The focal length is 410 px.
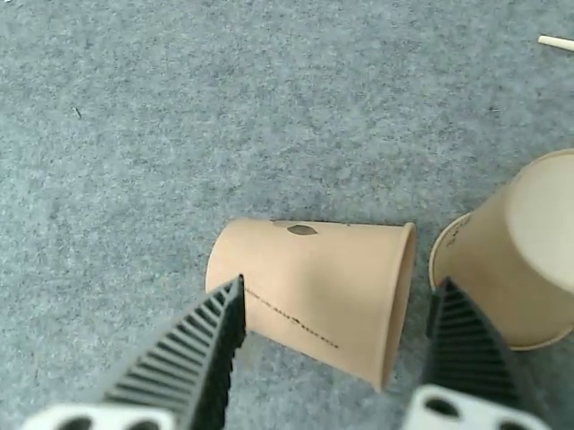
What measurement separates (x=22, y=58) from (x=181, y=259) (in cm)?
18.4

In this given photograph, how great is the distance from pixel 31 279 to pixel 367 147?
211 millimetres

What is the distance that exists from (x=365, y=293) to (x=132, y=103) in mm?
201

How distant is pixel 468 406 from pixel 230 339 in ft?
0.187

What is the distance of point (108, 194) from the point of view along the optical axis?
10.06 inches

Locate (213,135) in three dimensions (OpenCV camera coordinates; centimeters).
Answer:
(-4.0, -4.7, 25.6)

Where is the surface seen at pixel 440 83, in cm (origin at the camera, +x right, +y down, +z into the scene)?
(9.4, -7.2, 23.4)

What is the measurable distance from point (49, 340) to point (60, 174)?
10.2cm

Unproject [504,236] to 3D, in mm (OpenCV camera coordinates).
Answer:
(74, 9, 134)

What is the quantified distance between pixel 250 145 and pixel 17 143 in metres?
0.155

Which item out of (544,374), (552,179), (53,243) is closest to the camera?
(552,179)

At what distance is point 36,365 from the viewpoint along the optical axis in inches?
8.84

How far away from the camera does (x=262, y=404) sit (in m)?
0.201

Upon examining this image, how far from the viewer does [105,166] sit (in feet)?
0.857

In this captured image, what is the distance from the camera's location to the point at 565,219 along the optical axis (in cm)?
12.6

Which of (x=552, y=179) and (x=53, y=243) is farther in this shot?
(x=53, y=243)

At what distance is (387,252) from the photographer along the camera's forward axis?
0.154 metres

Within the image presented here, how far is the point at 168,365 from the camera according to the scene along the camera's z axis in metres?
0.090

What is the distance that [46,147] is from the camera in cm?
26.5

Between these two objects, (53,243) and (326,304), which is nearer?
(326,304)

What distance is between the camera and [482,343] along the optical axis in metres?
0.091

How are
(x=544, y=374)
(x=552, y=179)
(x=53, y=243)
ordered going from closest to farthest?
(x=552, y=179), (x=544, y=374), (x=53, y=243)
